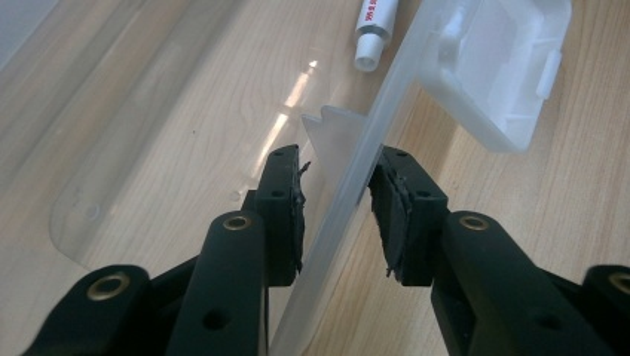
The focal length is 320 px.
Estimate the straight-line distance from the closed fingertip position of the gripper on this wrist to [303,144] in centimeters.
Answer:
8.2

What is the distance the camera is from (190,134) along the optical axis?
0.655 ft

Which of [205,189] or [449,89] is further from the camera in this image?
[205,189]

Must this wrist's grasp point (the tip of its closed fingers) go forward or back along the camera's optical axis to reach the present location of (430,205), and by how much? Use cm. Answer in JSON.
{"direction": "back", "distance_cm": 3.3}

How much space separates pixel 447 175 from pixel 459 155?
0.014m

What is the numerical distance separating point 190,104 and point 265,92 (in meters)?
0.049

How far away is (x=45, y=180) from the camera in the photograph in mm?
204

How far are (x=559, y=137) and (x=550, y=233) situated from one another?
0.052 m

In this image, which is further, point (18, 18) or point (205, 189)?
point (18, 18)

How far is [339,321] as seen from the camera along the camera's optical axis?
6.08 inches

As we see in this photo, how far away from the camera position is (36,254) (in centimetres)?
18.9

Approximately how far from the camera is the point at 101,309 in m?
0.052

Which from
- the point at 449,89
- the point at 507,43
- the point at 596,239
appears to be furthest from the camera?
the point at 596,239

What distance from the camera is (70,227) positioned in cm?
19.1

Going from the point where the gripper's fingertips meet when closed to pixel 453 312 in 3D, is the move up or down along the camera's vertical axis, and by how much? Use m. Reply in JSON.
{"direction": "down", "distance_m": 0.033}

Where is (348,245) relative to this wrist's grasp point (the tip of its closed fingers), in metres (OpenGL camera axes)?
(0.012, -0.039, -0.057)

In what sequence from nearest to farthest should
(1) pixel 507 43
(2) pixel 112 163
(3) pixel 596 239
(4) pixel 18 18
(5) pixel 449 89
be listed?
(5) pixel 449 89, (1) pixel 507 43, (3) pixel 596 239, (2) pixel 112 163, (4) pixel 18 18

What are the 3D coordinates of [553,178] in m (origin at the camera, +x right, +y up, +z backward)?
(0.120, 0.000, -0.161)

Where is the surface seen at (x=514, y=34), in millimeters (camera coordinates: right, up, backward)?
(75, 54, -119)

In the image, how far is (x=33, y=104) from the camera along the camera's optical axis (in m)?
0.225

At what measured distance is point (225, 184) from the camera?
18.6 centimetres

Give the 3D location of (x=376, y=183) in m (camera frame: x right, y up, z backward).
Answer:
(0.019, -0.002, -0.100)

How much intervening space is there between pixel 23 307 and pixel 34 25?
0.213 m

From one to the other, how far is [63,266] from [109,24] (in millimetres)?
176

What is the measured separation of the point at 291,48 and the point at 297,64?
0.014m

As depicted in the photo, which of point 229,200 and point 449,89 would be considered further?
point 229,200

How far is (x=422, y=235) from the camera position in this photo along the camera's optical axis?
76 millimetres
